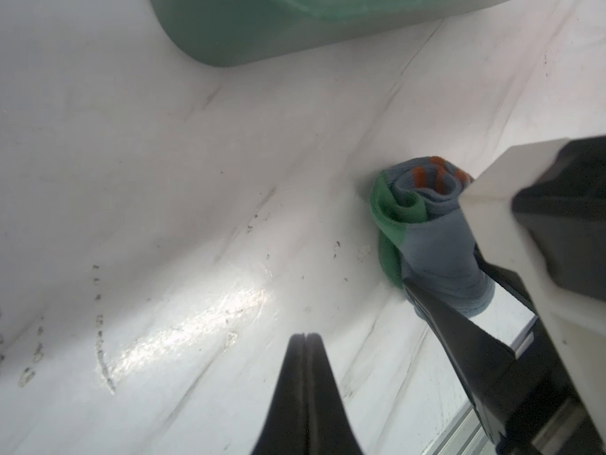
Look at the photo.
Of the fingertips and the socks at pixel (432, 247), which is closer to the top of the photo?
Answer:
the socks at pixel (432, 247)
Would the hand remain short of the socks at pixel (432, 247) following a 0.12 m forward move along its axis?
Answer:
no
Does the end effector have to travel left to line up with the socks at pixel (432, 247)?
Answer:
no
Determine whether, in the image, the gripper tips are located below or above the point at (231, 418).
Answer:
above
